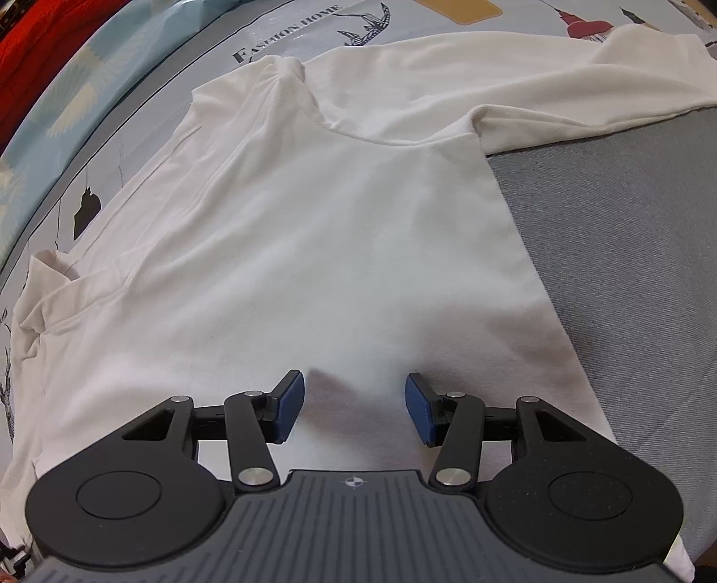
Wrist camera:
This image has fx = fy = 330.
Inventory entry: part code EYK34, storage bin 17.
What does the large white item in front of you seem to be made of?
It seems to be made of soft, smooth fabric.
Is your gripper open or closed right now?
My gripper is open, with a clear gap between its two fingers.
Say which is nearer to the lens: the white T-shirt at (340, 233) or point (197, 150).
the white T-shirt at (340, 233)
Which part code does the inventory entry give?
The inventory entry gives the part code EYK34.
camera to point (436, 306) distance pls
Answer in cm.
17.1 centimetres
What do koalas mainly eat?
Koalas mainly eat eucalyptus leaves.
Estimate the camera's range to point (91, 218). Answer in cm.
27.1 centimetres
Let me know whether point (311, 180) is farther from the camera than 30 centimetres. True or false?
false
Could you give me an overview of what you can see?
A white garment is spread out, slightly wrinkled, over a grey surface and a cloth with printed drawings and lettering. Light blue fabric with a pale pattern and something red are in the upper left corner. My black gripper is at the bottom, above the garment.
